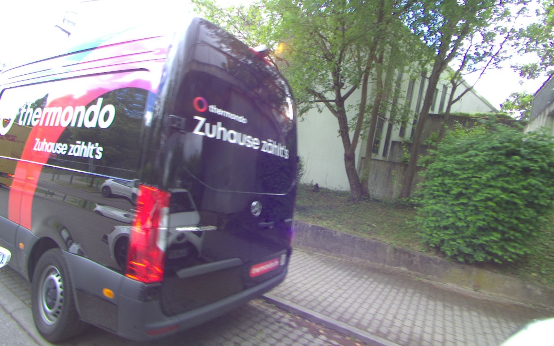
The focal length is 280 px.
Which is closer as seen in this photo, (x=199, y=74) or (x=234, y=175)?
(x=199, y=74)

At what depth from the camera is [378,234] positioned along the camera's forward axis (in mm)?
6194

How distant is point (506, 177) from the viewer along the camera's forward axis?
4681 mm

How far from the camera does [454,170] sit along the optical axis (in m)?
5.05

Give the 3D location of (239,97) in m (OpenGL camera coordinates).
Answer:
(-0.30, 0.61, -2.17)

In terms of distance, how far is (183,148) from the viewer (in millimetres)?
1815

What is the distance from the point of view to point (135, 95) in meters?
2.09

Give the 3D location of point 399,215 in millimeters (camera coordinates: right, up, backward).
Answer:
(3093, -862, -7272)

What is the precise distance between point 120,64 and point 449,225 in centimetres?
546

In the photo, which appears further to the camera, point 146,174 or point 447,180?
point 447,180

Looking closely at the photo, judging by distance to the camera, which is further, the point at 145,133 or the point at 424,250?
the point at 424,250

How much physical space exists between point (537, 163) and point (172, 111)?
5.56 meters

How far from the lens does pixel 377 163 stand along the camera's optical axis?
33.4 feet

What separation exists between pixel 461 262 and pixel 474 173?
1563 mm

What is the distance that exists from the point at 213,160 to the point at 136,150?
482 millimetres

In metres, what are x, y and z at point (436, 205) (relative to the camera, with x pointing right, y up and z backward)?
(3.05, -0.46, -5.49)

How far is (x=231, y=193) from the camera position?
2.10m

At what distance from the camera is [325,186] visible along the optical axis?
35.4ft

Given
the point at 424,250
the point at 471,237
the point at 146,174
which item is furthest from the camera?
the point at 424,250

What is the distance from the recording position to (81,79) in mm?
2428

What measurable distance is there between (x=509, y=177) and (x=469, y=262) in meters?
1.59

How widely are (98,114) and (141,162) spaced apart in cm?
72

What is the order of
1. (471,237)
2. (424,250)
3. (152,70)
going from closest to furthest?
(152,70) → (471,237) → (424,250)
